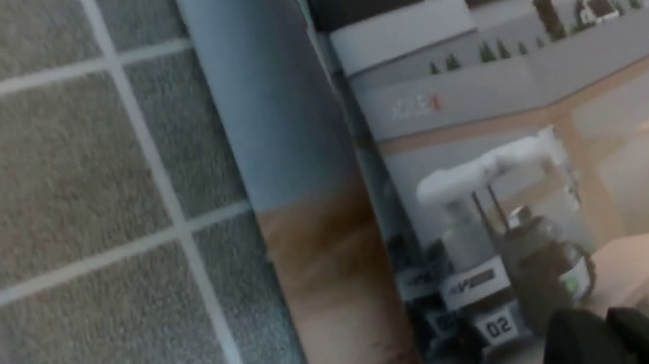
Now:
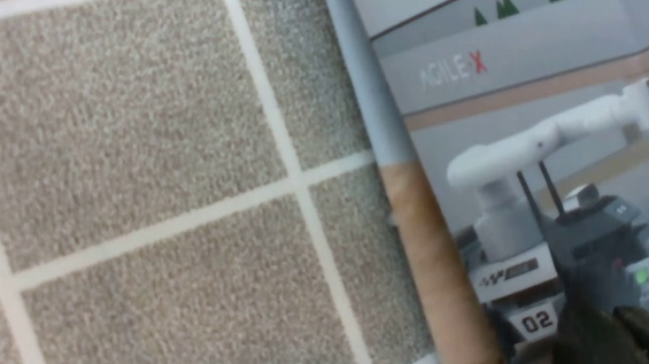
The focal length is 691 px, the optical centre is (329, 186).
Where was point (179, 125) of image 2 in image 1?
[75, 189]
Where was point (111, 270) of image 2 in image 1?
[13, 311]
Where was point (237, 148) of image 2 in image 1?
[127, 205]
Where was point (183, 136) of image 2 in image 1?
[78, 197]
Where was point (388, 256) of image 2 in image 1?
[266, 291]
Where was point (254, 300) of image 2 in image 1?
[141, 331]
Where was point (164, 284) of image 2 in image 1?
[59, 321]
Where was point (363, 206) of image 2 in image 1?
[242, 246]
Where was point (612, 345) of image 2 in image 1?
on the gripper
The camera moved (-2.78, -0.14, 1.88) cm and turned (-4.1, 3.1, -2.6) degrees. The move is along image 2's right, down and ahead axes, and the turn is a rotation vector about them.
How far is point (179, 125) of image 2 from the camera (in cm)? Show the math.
In image 1: (75, 189)
Lens distortion: small
Without the rotation = (75, 189) rotated by (4.1, -3.1, 2.6) degrees = (32, 126)
Shift in x = 32 - 179 = -147 px
Pixels from centre = 32 - 329 = -297 px
Depth = (focal length × move right - pixels from centre × move ahead) / shift = (691 × (-2.78) - (-297) × 1.88) / (-147) = (-1920.98 - (-558.36)) / (-147) = -1362.62 / (-147) = 9.3 cm
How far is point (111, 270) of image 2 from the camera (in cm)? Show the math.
In image 1: (13, 311)
Lens distortion: small
Without the rotation = (13, 311) rotated by (4.1, -3.1, 2.6) degrees = (-34, 248)
Shift in x = -34 - 111 = -145 px
Pixels from centre = -34 - 329 = -363 px
Depth = (focal length × move right - pixels from centre × move ahead) / shift = (691 × (-2.78) - (-363) × 1.88) / (-145) = (-1920.98 - (-682.44)) / (-145) = -1238.54 / (-145) = 8.5 cm
